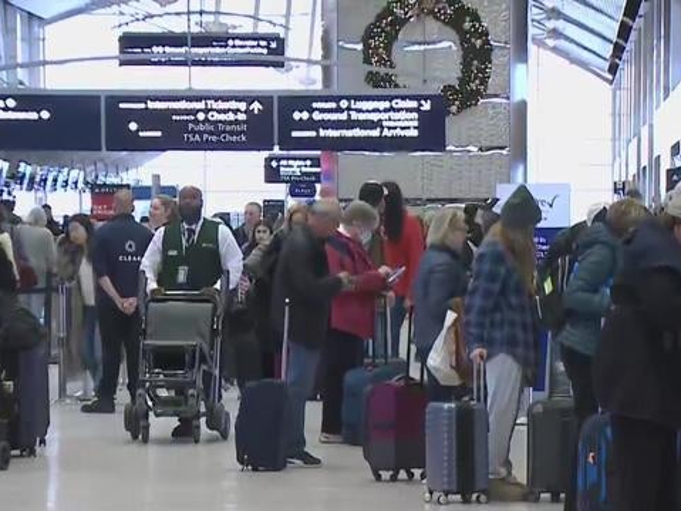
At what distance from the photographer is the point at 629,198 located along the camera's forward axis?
768cm

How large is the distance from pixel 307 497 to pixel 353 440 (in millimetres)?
2454

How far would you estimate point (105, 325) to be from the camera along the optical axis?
13.5 metres

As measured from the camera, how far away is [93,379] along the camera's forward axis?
1562cm

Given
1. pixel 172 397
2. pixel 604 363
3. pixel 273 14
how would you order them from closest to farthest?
pixel 604 363 < pixel 172 397 < pixel 273 14

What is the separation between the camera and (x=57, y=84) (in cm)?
4386

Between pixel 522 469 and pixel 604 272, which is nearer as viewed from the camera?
pixel 604 272

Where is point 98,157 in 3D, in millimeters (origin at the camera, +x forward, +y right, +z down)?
(43802, -6190, -2512)

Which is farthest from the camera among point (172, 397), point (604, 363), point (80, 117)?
point (80, 117)

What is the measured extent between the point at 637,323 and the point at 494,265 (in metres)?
2.23

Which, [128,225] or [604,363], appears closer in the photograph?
[604,363]

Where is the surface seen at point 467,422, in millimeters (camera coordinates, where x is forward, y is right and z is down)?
(8653, 639, 840)

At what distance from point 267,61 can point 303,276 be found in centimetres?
1153

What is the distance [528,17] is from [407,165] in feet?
8.47

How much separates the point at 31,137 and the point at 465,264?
9.25 metres

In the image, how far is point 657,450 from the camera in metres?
6.57

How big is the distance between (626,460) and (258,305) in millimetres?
6164

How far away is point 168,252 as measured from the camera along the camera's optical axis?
1201cm

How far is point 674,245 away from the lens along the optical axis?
21.2 feet

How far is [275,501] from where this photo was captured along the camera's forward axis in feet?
29.2

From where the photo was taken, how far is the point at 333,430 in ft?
38.5

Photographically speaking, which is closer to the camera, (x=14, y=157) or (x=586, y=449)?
(x=586, y=449)

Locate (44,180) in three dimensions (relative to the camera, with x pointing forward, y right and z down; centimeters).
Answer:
(3761, -650, -166)
